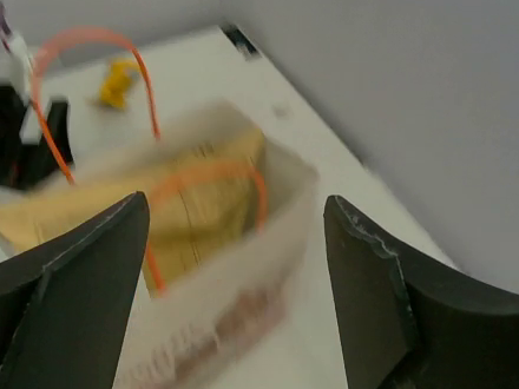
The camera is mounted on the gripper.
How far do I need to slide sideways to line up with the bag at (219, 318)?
Left by 2.2 cm
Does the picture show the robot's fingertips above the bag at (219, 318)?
Yes
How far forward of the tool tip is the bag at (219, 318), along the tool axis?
About 5.0 cm
